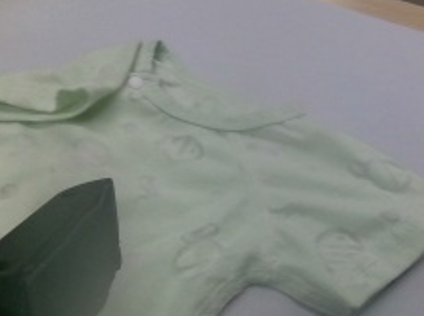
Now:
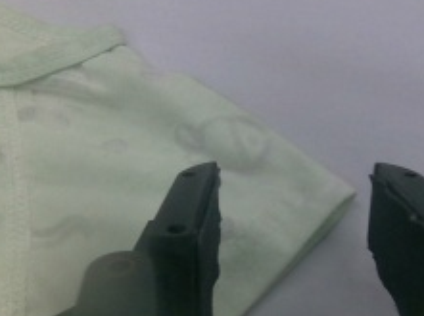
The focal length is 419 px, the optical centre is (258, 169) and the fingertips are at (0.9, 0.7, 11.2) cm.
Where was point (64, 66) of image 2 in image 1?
[273, 122]
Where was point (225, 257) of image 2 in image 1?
[396, 232]
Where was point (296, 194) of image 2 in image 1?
out of view
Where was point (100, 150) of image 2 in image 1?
[302, 170]
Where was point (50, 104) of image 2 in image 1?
[264, 143]
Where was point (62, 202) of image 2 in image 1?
[284, 195]
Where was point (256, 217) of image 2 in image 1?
[410, 213]
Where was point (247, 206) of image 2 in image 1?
[403, 208]
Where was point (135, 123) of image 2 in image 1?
[320, 158]
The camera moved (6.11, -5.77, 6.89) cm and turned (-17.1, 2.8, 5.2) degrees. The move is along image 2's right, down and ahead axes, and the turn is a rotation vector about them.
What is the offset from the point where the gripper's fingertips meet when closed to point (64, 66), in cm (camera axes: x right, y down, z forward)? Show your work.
Same point in image 1: (273, 122)
Lens distortion: small
Without the rotation = (273, 122) rotated by (17.1, -2.8, -5.2) degrees = (242, -13)
Disparity in x = 242 − 64 = 178 px
Pixels from centre = 242 − 258 = -16 px
Depth = (focal length × move right − pixels from centre × move ahead) / disparity = (419 × 6.11 − (-16) × 6.89) / 178 = (2560.09 − (-110.24)) / 178 = 2670.33 / 178 = 15.0 cm
Right of the camera = (x − centre x) × depth / focal length = (64 − 258) × 15.0 / 419 = -6.9 cm
Down from the camera = (y − centre y) × depth / focal length = (66 − 169) × 15.0 / 419 = -3.7 cm
Offset = (right, down, depth) − fingertips = (-6.9, -3.7, 15.0) − (0.9, 0.7, 11.2) = (-7.8, -4.4, 3.8) cm
Between the fingers? no
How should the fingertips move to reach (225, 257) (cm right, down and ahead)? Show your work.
Same point in image 1: (396, 232)
Lens distortion: small
Without the rotation = (396, 232) rotated by (17.1, -2.8, -5.2) degrees = (373, 94)
Disparity in y = 94 − 257 = -163 px
Pixels from centre = 94 − 169 = -75 px
Depth = (focal length × move down − pixels from centre × move ahead) / disparity = (419 × (-5.77) − (-75) × 6.89) / (-163) = (-2417.63 − (-516.75)) / (-163) = -1900.88 / (-163) = 11.7 cm
Right of the camera = (x − centre x) × depth / focal length = (225 − 258) × 11.7 / 419 = -0.9 cm
Down from the camera = (y − centre y) × depth / focal length = (257 − 169) × 11.7 / 419 = 2.5 cm
Offset = (right, down, depth) − fingertips = (-0.9, 2.5, 11.7) − (0.9, 0.7, 11.2) = (-1.8, 1.8, 0.5) cm
Between the fingers? no
